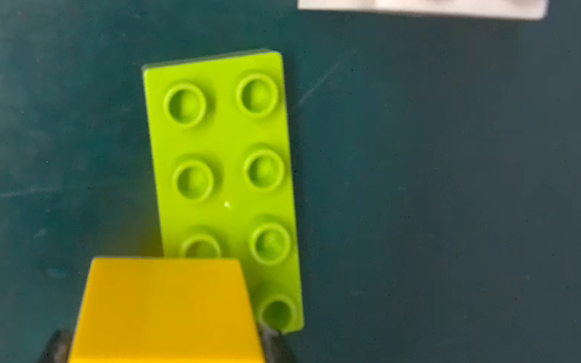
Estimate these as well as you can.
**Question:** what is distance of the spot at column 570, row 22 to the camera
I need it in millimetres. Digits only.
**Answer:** 162

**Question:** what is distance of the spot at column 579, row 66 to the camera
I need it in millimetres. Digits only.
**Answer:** 167

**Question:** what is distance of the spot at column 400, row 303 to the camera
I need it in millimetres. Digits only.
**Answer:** 164

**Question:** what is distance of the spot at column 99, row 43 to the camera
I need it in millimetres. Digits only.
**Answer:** 112

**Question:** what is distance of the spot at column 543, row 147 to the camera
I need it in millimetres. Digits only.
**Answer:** 169

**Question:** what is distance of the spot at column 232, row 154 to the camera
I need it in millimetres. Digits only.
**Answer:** 117

